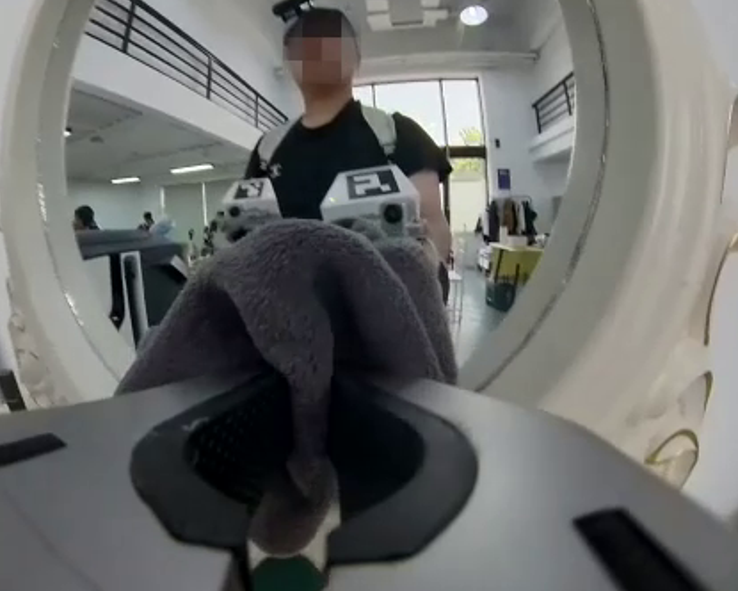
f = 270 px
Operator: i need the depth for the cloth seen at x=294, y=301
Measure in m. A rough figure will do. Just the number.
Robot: 0.09
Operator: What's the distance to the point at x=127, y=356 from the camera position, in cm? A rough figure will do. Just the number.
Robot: 19
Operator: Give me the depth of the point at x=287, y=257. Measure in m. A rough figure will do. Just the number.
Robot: 0.09
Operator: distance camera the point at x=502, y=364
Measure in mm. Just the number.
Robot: 129
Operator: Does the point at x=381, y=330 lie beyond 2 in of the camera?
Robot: yes
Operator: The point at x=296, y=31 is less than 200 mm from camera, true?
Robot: no
